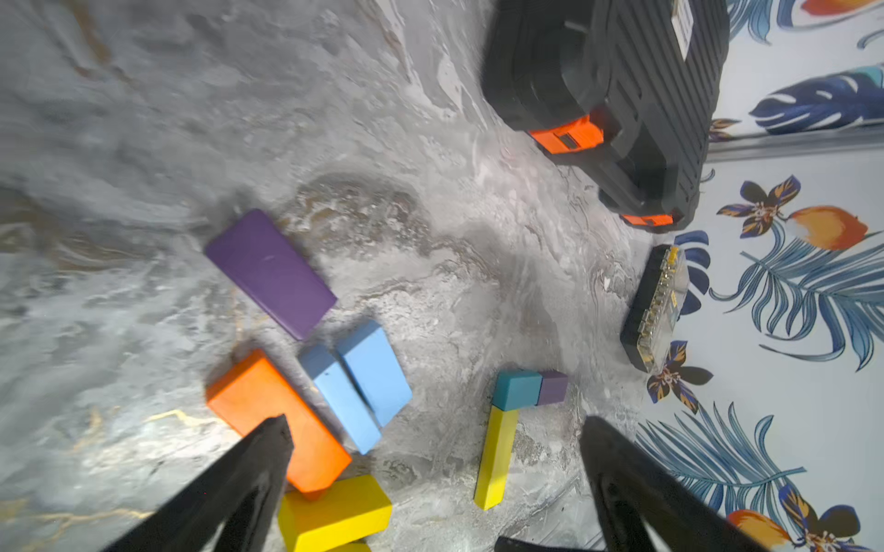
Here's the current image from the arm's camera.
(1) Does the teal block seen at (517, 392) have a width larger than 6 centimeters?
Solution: no
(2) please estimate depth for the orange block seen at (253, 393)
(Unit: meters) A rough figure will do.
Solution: 0.15 meters
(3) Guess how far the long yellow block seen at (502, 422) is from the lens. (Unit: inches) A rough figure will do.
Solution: 11 inches
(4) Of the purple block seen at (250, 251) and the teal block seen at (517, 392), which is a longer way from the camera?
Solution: the teal block
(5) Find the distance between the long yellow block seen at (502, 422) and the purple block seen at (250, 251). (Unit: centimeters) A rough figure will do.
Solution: 25 centimeters
